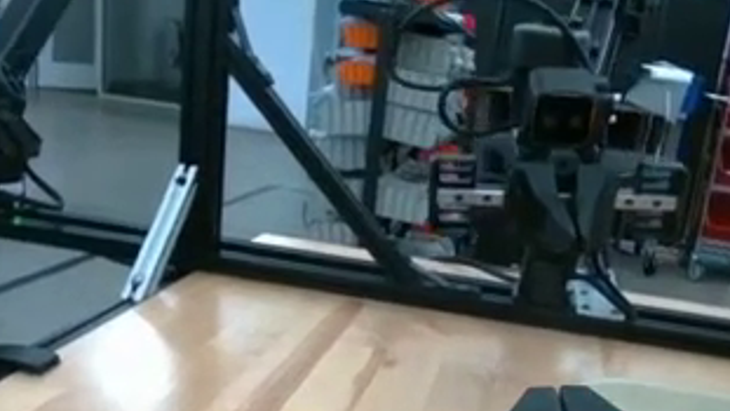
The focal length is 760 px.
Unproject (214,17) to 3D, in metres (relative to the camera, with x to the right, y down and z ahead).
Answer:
(-0.134, -0.171, 0.753)

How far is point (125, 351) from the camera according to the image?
0.588 metres

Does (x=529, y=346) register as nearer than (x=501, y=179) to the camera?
No

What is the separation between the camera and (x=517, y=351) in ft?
2.138

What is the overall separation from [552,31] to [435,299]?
0.974ft

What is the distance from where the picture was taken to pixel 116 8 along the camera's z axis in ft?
17.786

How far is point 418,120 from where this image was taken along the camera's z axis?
9.297ft

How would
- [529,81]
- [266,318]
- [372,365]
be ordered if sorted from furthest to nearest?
[266,318] > [372,365] > [529,81]

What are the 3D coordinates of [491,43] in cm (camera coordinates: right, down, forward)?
(9.9, -12.4, 59.3)

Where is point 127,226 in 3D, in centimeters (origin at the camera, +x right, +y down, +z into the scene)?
(-24.6, 2.5, 85.2)

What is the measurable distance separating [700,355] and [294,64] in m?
5.067

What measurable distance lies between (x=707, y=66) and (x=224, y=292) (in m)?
3.810

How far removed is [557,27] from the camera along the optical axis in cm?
56.0

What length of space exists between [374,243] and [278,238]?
20.7 cm

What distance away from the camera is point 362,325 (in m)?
0.686

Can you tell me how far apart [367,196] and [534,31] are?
227.5cm

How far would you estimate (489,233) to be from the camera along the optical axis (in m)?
0.530

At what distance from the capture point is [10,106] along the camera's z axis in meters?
0.828

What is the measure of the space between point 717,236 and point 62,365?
3913mm

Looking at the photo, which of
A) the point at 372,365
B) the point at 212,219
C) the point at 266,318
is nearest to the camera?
the point at 372,365

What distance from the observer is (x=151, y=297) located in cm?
70.8

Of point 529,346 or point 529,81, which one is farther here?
point 529,346
